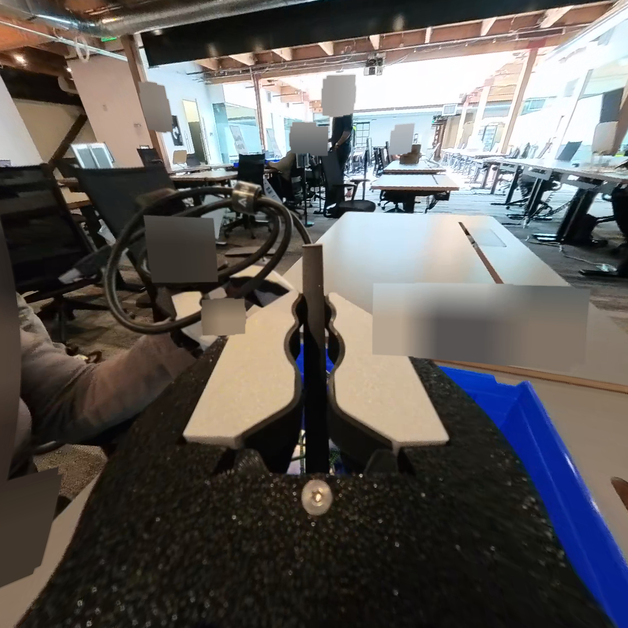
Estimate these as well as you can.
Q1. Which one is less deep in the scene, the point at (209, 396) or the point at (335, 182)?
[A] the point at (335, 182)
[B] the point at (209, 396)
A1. B

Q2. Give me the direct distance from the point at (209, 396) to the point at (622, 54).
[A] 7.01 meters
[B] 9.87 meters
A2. A

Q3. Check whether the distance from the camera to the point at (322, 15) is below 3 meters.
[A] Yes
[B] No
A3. B

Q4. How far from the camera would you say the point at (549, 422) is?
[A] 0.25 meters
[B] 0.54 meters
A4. A

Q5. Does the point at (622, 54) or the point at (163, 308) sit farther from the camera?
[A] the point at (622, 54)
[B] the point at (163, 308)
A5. A

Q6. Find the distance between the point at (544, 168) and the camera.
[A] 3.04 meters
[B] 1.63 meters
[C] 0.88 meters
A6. A

